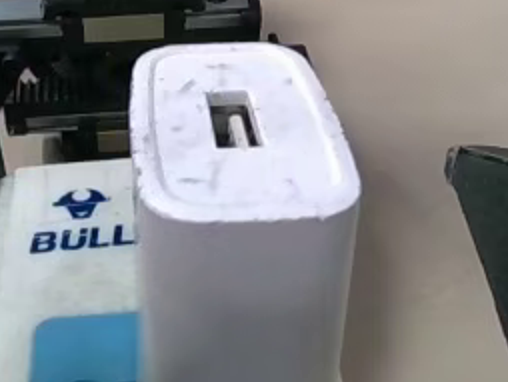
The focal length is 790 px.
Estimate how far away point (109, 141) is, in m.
0.200
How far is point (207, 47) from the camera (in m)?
0.104
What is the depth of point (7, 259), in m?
0.146
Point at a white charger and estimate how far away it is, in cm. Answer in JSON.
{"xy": [243, 251], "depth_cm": 7.7}
